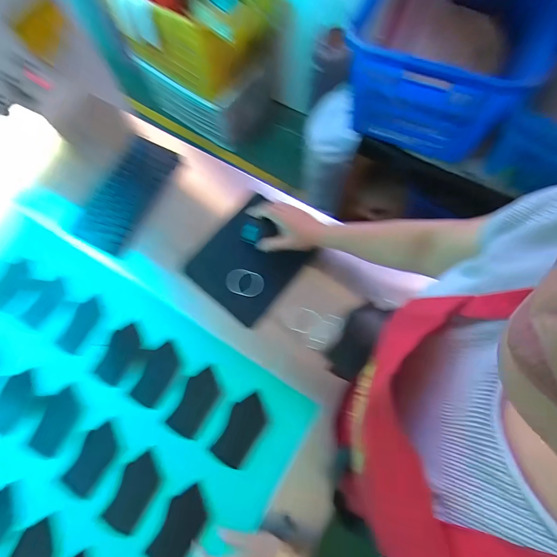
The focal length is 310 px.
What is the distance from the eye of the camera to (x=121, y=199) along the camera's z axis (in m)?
0.686

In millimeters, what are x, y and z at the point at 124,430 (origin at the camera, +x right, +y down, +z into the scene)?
(-289, 286, 573)

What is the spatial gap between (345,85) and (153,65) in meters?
0.995

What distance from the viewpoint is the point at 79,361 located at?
2.042 ft

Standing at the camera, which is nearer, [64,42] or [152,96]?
[64,42]

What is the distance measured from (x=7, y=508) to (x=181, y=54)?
64.18 inches

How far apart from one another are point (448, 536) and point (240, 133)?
175.4cm

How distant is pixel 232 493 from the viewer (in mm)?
527

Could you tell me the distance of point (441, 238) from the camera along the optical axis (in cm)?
44.1

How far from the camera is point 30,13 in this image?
25.06 inches

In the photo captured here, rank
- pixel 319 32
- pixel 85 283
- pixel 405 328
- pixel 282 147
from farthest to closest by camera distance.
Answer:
pixel 282 147 → pixel 319 32 → pixel 85 283 → pixel 405 328

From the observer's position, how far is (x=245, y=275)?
63.2 centimetres

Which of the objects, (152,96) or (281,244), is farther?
(152,96)

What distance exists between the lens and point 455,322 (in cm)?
25.0

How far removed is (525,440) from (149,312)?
1.992 ft

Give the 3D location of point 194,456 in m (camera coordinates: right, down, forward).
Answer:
(-0.154, 0.325, 0.557)

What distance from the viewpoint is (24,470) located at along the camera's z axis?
1.847 feet

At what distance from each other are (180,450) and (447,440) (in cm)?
49.8

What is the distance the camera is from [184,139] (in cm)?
181.4

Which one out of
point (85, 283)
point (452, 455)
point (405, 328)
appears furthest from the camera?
point (85, 283)

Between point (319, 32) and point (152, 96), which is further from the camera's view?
point (152, 96)

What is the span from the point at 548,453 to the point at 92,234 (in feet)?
2.514

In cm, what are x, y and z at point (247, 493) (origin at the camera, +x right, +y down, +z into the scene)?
(-5.3, 37.0, 52.4)
